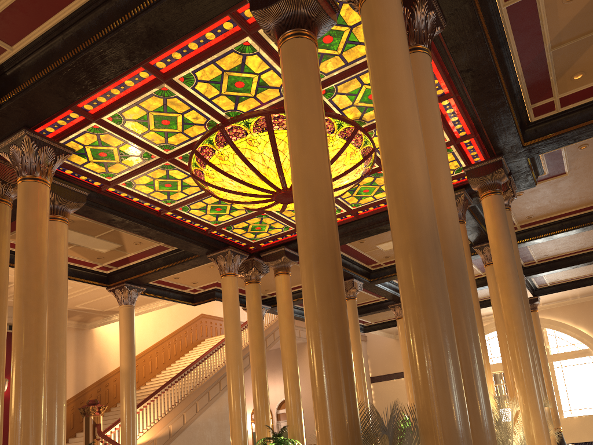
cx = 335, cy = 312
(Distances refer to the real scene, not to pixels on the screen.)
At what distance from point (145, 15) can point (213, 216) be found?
5.18 metres

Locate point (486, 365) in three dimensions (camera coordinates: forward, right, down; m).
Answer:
(8.78, 2.63, 0.93)

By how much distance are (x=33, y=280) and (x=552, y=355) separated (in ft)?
71.8

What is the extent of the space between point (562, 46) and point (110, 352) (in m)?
16.2

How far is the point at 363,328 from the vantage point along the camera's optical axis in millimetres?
22703

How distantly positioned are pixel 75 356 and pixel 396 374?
51.6 feet

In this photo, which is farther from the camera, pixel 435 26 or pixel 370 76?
pixel 435 26

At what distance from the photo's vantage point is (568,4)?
5.63 m

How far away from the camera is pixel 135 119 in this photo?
6.62 m

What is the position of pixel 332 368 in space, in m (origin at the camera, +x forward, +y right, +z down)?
(3.81, -0.02, 0.42)

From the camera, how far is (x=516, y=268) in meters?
8.05

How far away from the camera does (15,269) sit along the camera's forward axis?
5.99 metres

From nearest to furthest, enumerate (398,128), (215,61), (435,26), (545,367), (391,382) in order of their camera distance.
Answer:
1. (398,128)
2. (435,26)
3. (215,61)
4. (545,367)
5. (391,382)

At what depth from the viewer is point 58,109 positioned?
230 inches

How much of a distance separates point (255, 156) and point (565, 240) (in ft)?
33.4

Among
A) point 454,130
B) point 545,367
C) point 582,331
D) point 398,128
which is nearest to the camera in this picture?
point 398,128

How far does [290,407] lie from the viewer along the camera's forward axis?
10465 mm

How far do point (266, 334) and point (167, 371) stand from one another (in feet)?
13.2

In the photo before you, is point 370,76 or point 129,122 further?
point 129,122

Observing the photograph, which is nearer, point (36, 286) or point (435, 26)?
point (435, 26)

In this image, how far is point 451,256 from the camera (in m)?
4.37

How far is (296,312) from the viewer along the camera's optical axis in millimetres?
17756

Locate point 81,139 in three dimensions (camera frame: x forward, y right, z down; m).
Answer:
(6.92, -3.53, -2.37)
